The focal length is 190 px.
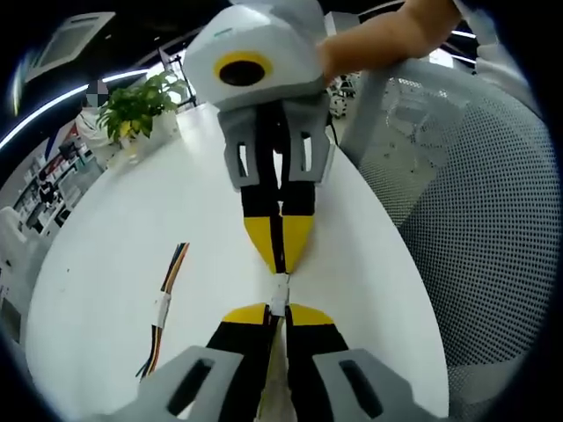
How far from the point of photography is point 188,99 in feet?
5.314

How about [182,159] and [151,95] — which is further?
[151,95]

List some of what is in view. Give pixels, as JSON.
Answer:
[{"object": "white table", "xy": [114, 290]}]

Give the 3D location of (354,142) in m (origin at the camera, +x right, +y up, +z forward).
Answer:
(0.119, 0.118, 0.259)

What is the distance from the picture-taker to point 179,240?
19.3 centimetres

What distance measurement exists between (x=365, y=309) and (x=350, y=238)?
2.55 inches

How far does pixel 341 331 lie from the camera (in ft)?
0.336

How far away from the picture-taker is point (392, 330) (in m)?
0.092

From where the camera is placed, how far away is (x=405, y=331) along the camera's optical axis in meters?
0.088

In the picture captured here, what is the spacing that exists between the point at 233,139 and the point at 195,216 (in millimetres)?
128

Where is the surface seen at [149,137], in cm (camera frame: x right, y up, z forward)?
(-46.7, 28.9, 50.2)

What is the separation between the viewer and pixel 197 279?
0.501 ft

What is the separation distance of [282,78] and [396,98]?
201 millimetres

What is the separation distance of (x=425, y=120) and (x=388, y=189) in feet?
0.370

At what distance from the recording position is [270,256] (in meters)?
0.137

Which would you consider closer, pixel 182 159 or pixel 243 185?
pixel 243 185

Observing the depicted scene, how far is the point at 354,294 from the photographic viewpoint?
0.120m

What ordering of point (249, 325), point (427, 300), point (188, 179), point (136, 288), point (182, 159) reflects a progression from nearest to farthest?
point (249, 325)
point (427, 300)
point (136, 288)
point (188, 179)
point (182, 159)
